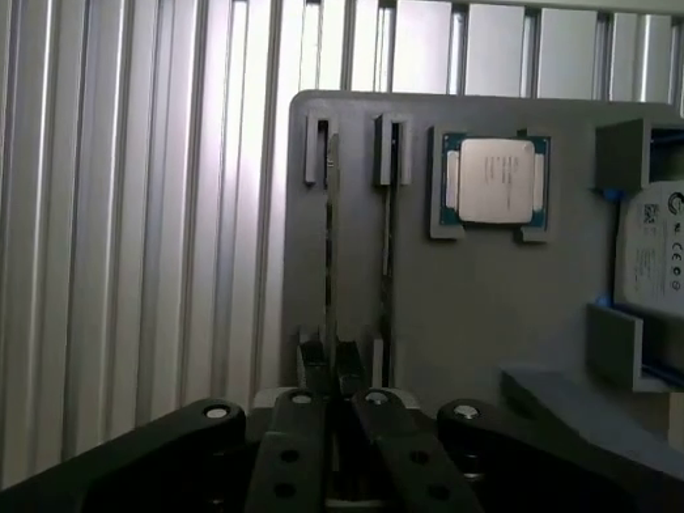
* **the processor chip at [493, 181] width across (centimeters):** 5
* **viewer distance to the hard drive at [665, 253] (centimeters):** 23
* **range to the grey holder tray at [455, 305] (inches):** 11
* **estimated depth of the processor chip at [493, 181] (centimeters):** 26
